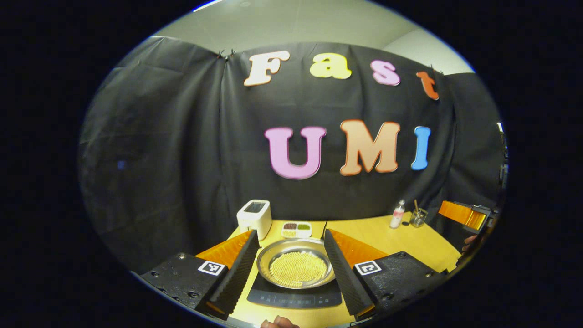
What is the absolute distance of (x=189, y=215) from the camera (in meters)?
0.570

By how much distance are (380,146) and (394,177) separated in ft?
0.770

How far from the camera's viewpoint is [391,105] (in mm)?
578

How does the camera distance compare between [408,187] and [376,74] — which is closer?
[376,74]

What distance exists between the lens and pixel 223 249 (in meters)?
0.094

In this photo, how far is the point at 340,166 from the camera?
0.698m

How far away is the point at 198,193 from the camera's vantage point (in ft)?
2.112

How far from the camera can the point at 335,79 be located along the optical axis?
599 millimetres

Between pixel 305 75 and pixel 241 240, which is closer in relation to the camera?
pixel 241 240

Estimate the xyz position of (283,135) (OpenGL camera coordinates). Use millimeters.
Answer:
(-41, 171, -704)

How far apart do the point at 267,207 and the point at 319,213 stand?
298mm

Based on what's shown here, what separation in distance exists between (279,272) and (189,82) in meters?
1.058

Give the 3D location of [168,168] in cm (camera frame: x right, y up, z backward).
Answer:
(-55.6, -1.2, -48.9)

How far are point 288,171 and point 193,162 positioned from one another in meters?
0.504

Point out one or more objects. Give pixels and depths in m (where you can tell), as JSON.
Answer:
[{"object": "induction cooktop", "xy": [294, 298]}, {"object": "pot", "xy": [296, 268], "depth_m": 0.369}, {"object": "white toaster", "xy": [254, 217], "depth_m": 0.573}, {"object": "small divided dish", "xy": [296, 229], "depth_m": 0.688}, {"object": "glass jar", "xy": [418, 217]}, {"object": "small bottle", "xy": [397, 214], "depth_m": 0.563}]

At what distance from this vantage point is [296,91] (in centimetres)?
65.1

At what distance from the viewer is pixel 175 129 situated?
508mm

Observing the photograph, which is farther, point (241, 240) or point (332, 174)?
point (332, 174)
